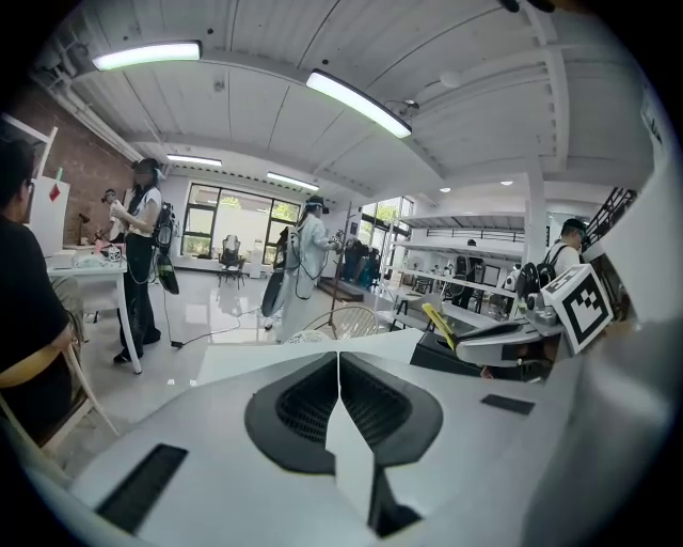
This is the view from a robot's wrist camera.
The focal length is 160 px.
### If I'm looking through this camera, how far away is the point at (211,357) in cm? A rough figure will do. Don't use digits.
twenty-nine centimetres

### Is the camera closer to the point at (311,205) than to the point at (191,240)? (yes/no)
yes

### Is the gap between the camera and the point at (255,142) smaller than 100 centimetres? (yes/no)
no

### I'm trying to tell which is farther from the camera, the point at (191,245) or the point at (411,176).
the point at (191,245)

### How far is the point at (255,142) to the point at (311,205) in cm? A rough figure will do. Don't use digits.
two hundred twenty-five centimetres

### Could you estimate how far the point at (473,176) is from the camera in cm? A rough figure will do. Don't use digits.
one hundred eighty-five centimetres

